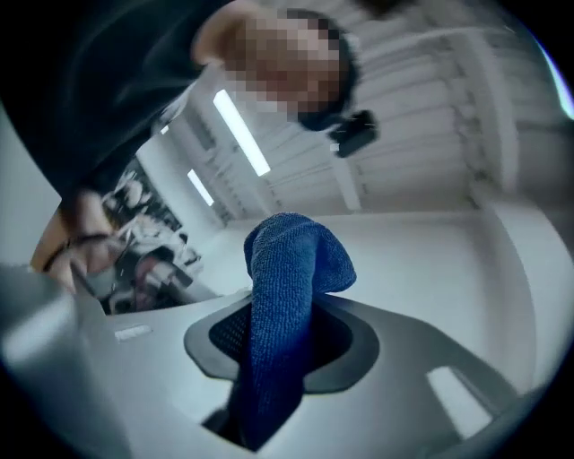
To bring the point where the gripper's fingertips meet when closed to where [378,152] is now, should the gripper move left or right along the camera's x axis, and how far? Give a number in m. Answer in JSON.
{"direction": "right", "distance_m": 1.007}

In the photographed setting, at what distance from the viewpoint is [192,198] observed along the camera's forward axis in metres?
3.06

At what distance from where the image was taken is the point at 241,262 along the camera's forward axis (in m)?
1.76

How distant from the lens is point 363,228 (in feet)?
4.18

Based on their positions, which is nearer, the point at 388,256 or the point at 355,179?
the point at 388,256

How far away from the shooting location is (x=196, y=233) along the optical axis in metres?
3.17

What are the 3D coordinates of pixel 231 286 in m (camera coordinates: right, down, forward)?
(-0.619, 0.701, 1.416)

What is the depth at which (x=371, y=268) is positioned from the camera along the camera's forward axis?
0.89 m

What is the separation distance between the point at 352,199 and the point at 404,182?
63.6 cm

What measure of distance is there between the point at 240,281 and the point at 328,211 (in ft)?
4.56

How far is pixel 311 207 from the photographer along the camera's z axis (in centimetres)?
200.8

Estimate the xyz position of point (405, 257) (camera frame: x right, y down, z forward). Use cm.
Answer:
(90.2, 24.2, 80.2)

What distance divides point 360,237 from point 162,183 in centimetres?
412.2

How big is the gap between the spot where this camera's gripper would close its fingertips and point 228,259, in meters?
2.14

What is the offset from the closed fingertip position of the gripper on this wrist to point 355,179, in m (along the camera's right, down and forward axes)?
(0.775, -0.558, 1.239)

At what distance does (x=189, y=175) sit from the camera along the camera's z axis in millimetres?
2928

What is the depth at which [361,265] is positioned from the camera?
955 millimetres

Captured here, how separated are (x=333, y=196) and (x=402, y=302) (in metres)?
1.40

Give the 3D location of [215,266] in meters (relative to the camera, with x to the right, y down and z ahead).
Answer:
(-1.121, 0.659, 1.972)

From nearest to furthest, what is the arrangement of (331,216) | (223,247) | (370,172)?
(370,172), (331,216), (223,247)

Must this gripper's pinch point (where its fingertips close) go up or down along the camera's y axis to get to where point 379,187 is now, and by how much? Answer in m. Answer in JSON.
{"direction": "up", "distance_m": 0.506}

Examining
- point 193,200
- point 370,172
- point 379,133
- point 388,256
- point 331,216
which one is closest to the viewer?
point 388,256

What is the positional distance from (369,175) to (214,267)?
2540 millimetres

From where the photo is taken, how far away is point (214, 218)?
346.1 cm

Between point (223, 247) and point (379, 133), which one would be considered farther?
point (223, 247)

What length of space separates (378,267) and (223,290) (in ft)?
5.17
